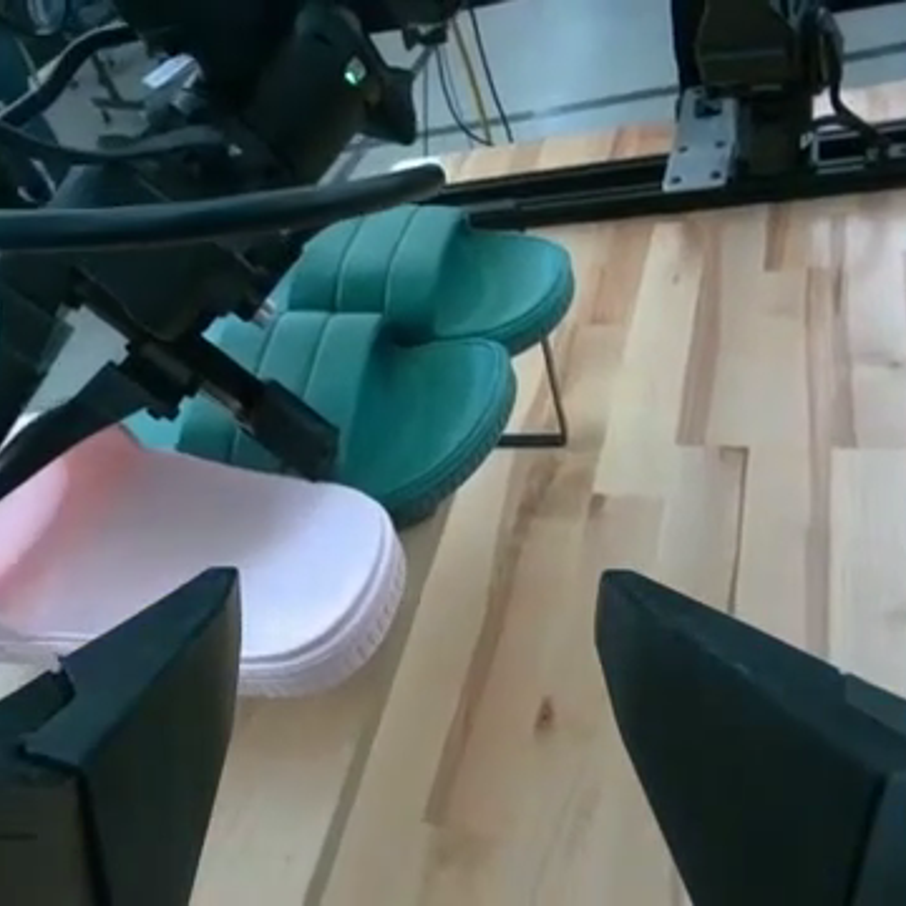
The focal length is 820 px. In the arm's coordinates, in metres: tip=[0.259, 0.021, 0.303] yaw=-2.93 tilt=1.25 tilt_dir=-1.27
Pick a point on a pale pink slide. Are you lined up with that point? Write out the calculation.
Pale pink slide: at (139, 567)
Spot straight below the gripper: below the picture
Error right in the picture ≈ -0.130 m
Error up in the picture ≈ 0.151 m
Picture right, in the arm's axes = (cos(yaw), sin(yaw)) = (cos(-2.93), sin(-2.93)) = (-0.978, -0.210)
Picture up, in the arm's axes = (-sin(yaw), cos(yaw)) = (0.210, -0.978)
Move = error right × picture right + error up × picture up = -0.130 × (-0.978, -0.210) + 0.151 × (0.210, -0.978) = (0.159, -0.120) m
Target = tip + move = (0.259, 0.021) + (0.159, -0.120) = (0.418, -0.099) m
Distance to move = √(0.159² + (-0.120)²) = 0.199 m
Lined up (within 0.02 m)? 0.199 ≥ 0.02, so no
